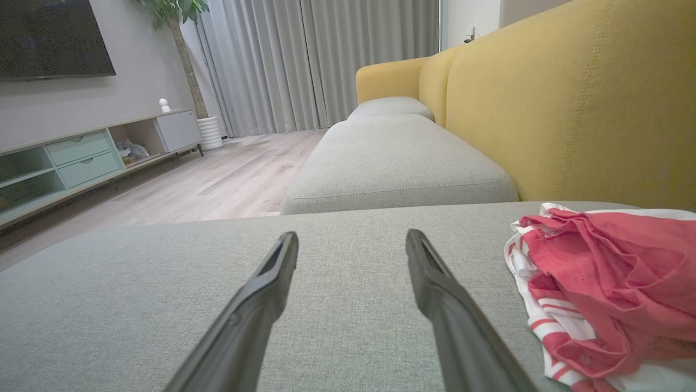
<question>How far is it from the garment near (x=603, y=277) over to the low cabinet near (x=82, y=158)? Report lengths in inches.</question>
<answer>Somewhere around 100.2 in.</answer>
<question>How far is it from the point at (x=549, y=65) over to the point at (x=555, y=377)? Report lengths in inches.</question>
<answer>Somewhere around 22.9 in.</answer>
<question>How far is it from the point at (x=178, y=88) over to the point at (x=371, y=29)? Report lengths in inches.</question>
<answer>Somewhere around 92.3 in.</answer>
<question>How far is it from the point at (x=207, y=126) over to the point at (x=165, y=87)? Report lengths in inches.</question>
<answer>Somewhere around 21.2 in.</answer>
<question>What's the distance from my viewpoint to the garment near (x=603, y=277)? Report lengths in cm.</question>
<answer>16.4 cm.</answer>
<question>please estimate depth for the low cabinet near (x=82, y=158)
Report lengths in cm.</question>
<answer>173.1 cm.</answer>
